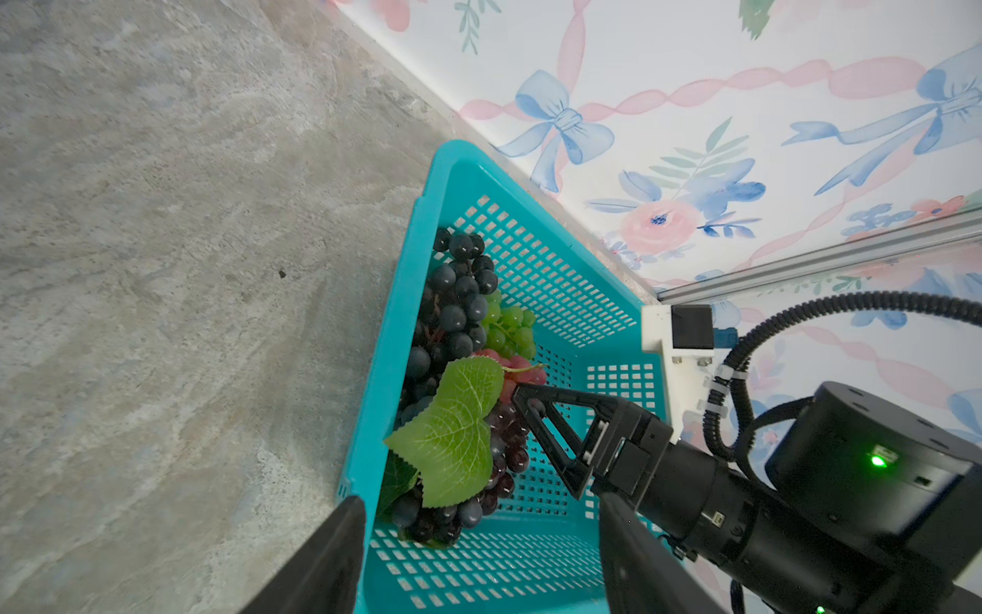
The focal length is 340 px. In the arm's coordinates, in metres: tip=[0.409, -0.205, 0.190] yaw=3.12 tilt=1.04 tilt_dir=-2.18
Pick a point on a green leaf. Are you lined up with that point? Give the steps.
Green leaf: at (445, 442)
Spot straight below the gripper: (370, 486)
Error right in the picture: about 0.035 m
Error up in the picture: about 0.016 m
Picture right, in the arm's axes = (cos(yaw), sin(yaw)) = (cos(3.12), sin(3.12)) = (-1.000, 0.022)
Picture up, in the arm's axes = (-sin(yaw), cos(yaw)) = (-0.022, -1.000)
Move = error right * picture right + error up * picture up = 0.035 * (-1.000, 0.022) + 0.016 * (-0.022, -1.000) = (-0.035, -0.015) m
Goal = tip + move = (0.409, -0.205) + (-0.035, -0.015) = (0.374, -0.220) m
Distance to move = sqrt((-0.035)^2 + (-0.015)^2) = 0.038 m
Lined up (within 0.02 m)? 0.038 >= 0.02, so no
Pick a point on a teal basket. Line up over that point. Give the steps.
Teal basket: at (523, 564)
Spot straight below the gripper: (370, 486)
Error right in the picture: about 0.143 m
Error up in the picture: about -0.061 m
Picture right, in the arm's axes = (cos(yaw), sin(yaw)) = (cos(3.12), sin(3.12)) = (-1.000, 0.022)
Picture up, in the arm's axes = (-sin(yaw), cos(yaw)) = (-0.022, -1.000)
Move = error right * picture right + error up * picture up = 0.143 * (-1.000, 0.022) + (-0.061) * (-0.022, -1.000) = (-0.142, 0.064) m
Goal = tip + move = (0.409, -0.205) + (-0.142, 0.064) = (0.267, -0.141) m
Distance to move = sqrt((-0.142)^2 + 0.064^2) = 0.156 m
Lined up to begin with (within 0.02 m)? 0.156 >= 0.02, so no
